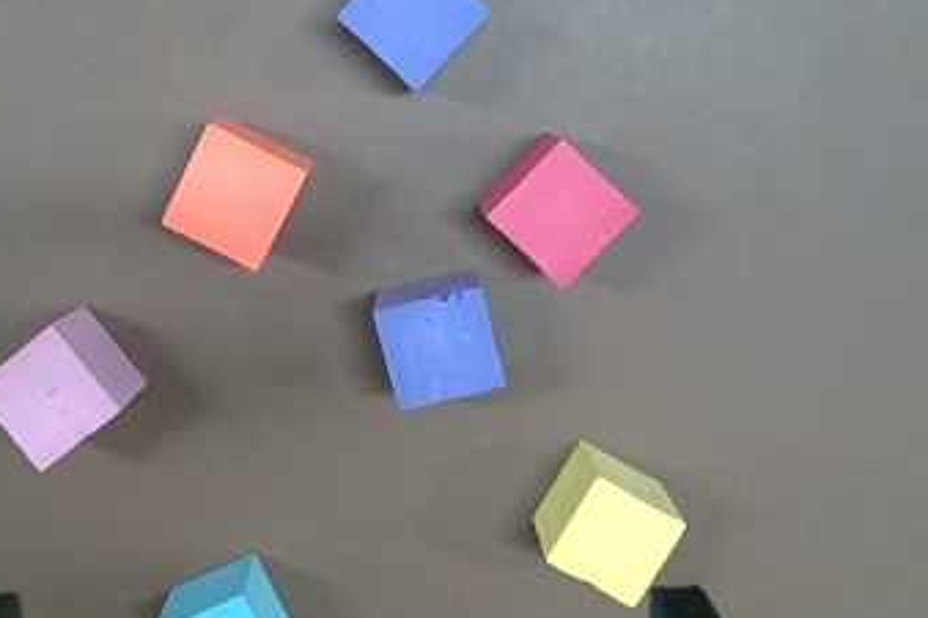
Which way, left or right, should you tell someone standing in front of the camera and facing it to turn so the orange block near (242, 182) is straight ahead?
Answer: right
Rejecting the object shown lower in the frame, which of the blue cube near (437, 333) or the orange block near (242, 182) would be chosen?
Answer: the orange block
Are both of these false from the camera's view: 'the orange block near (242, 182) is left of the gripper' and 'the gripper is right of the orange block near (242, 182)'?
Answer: no
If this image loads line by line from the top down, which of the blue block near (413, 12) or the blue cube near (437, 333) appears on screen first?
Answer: the blue block
